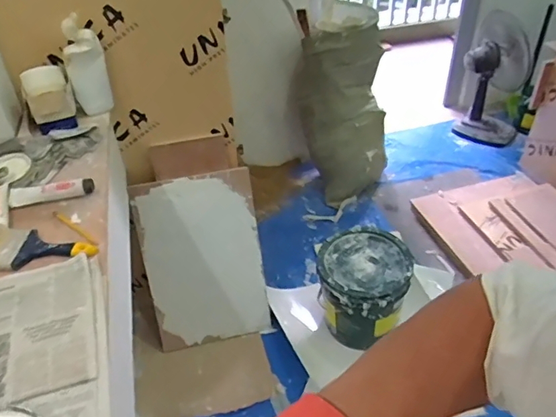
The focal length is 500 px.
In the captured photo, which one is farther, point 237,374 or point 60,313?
point 237,374

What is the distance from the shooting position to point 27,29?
129.4 cm

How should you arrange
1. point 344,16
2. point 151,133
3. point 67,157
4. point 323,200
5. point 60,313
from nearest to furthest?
point 60,313 → point 67,157 → point 151,133 → point 344,16 → point 323,200

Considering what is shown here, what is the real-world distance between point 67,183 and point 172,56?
55.2 centimetres

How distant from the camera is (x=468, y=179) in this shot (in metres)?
2.620

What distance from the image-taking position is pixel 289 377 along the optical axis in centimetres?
171.8

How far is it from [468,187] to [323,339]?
1227 mm

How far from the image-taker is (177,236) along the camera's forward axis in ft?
5.453

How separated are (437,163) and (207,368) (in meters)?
1.737

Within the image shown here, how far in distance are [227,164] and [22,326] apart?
93.9cm

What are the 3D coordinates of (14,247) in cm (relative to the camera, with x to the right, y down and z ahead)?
(-50.9, 7.5, 95.9)

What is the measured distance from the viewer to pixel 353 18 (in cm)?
205.6

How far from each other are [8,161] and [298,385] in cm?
113.6

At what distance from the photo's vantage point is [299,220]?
2371 mm

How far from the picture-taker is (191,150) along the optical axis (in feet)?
5.325

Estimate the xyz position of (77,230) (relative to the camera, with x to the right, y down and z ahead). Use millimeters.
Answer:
(-405, 44, 1003)

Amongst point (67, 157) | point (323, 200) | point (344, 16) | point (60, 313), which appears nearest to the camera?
point (60, 313)

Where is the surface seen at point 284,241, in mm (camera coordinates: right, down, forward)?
(28, 148, 2211)

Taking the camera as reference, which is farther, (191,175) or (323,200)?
(323,200)

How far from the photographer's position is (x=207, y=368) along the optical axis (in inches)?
68.03

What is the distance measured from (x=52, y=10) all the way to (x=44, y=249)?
699mm

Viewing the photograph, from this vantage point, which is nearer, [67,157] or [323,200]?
[67,157]

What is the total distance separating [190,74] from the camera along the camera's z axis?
4.912 ft
